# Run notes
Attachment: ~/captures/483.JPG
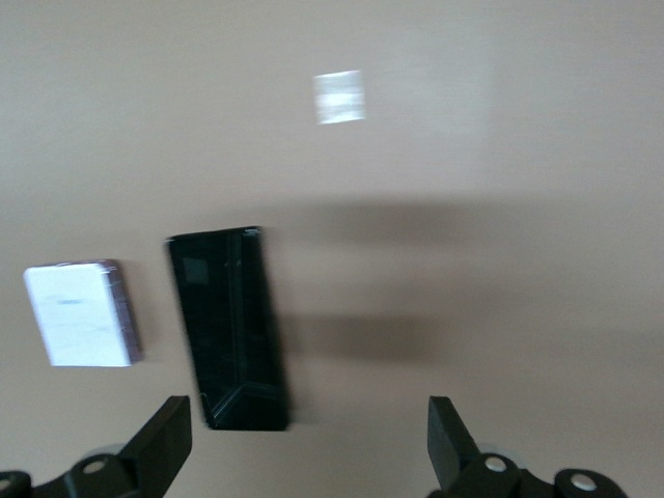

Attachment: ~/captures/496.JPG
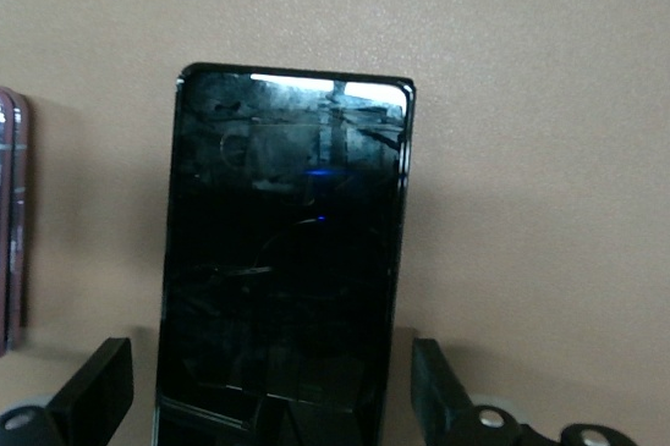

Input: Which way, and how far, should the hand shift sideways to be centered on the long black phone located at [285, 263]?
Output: Roughly 0.5 cm right.
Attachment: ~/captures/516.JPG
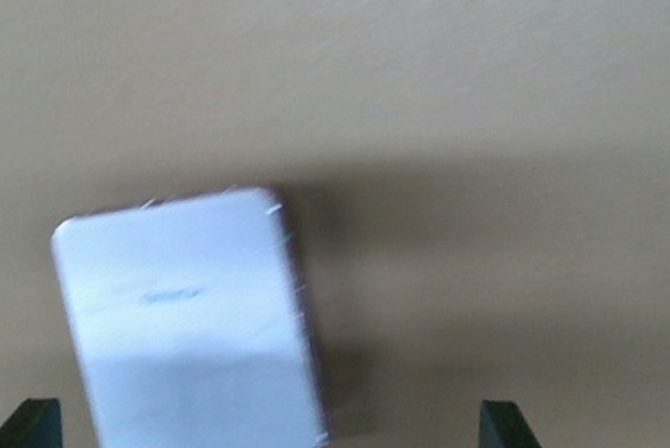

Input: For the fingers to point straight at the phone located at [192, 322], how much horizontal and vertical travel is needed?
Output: 2.8 cm left and 0.4 cm up in the gripper's own frame.
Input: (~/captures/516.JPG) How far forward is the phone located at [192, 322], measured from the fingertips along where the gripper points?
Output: 5.5 cm ahead.
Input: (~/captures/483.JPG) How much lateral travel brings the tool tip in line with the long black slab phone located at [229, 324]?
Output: I'd say 6.7 cm left.
